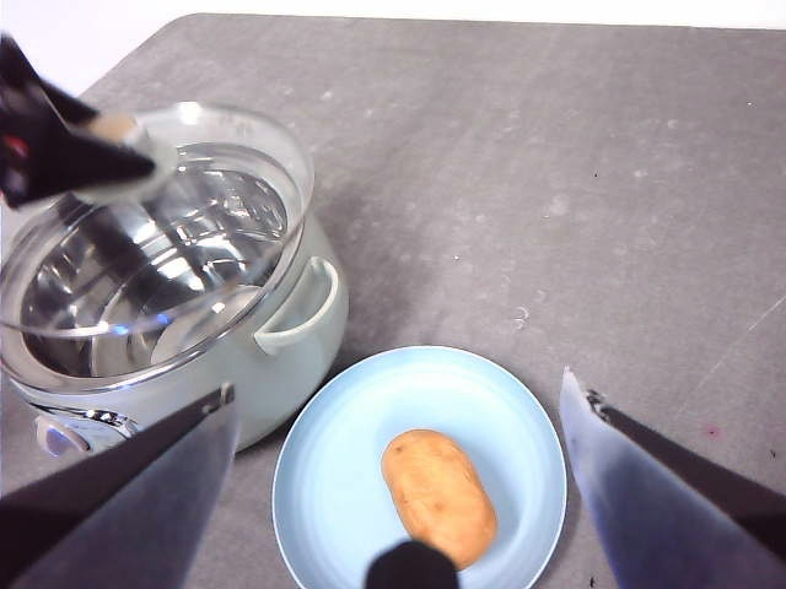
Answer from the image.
- If this photo were turned upside down, would the brown potato at column 437, row 495 show up to the left or right of the pale green steamer at column 287, row 355?
- left
- A crop window is centered on the brown potato at column 437, row 495. To re-center it on the pale green steamer at column 287, row 355, which way should it slide, right or left?
- left
